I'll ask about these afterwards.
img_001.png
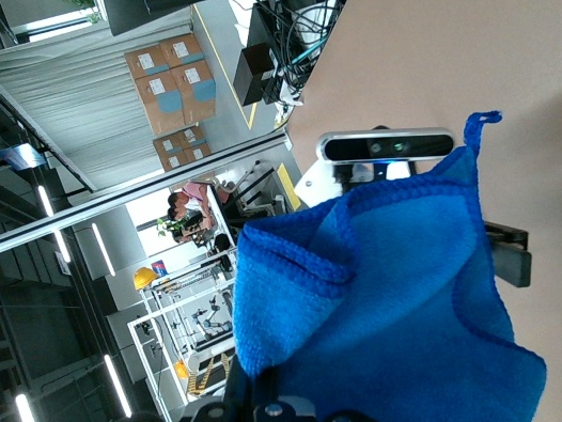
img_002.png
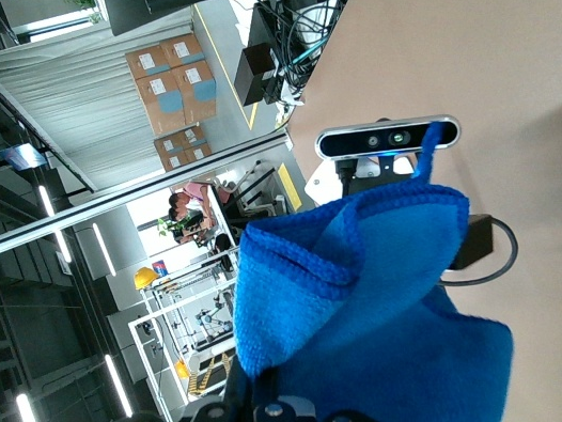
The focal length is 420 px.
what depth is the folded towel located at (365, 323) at about 15.4 cm
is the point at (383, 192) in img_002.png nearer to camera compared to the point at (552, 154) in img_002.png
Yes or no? yes
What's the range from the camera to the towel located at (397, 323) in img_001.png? about 15.8 cm
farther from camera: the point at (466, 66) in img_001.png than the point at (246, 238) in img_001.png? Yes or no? yes
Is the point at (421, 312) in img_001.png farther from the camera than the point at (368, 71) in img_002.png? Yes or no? no
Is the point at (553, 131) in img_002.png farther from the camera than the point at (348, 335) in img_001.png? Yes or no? yes
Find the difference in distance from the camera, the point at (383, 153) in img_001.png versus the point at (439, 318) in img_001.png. about 16.7 cm
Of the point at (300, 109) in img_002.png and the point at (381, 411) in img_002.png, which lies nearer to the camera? the point at (381, 411) in img_002.png
